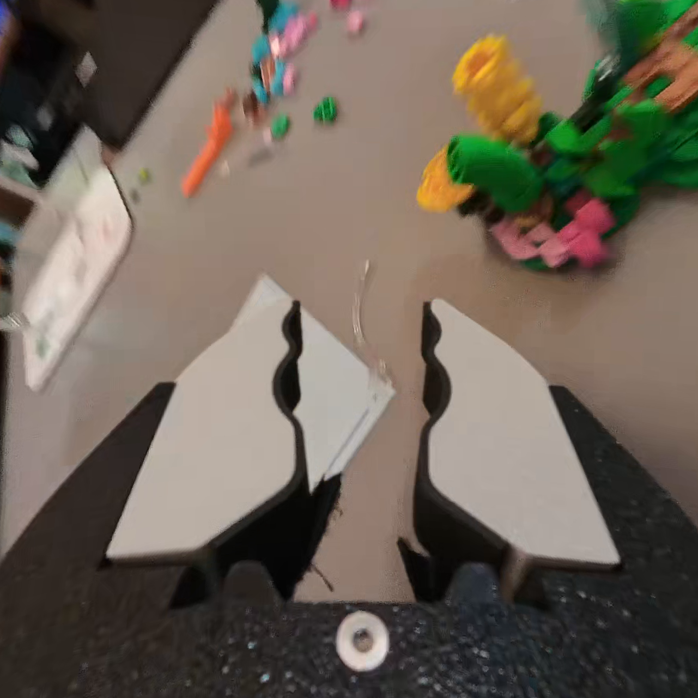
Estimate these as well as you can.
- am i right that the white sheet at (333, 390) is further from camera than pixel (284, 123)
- nope
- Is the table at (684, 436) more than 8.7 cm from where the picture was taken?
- yep
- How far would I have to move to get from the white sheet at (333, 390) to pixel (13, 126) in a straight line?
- 191.2 cm
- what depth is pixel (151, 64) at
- 52.0 cm
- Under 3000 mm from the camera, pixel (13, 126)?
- yep
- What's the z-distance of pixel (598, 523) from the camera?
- 6.7 cm
